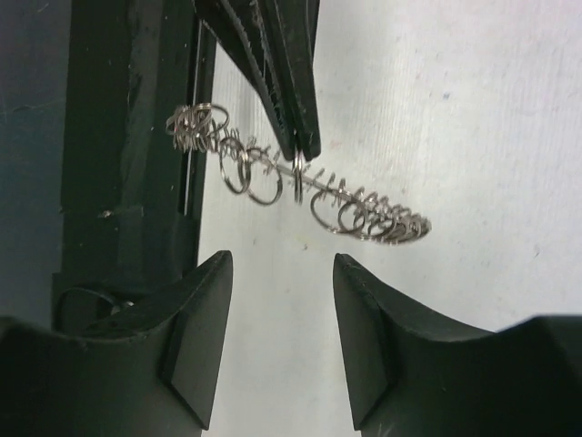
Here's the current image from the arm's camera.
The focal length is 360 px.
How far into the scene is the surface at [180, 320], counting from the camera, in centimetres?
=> 8.0
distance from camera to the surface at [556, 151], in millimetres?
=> 314
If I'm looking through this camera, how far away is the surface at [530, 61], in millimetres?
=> 314
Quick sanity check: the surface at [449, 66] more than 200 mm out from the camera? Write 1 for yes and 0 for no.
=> 1
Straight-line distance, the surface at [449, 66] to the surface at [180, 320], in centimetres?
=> 33.8
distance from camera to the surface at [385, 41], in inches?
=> 13.0
